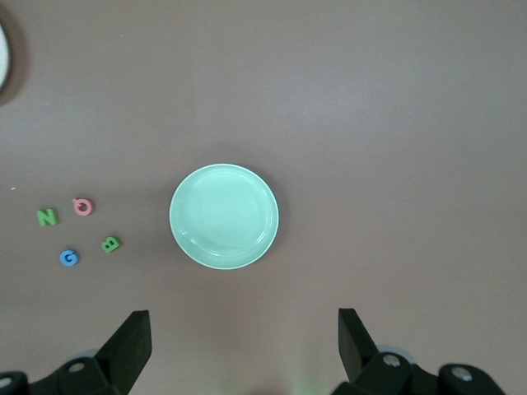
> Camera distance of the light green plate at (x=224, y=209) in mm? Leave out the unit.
598
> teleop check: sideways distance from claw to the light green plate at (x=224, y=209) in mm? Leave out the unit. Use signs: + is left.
62
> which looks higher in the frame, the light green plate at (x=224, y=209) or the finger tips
the light green plate at (x=224, y=209)
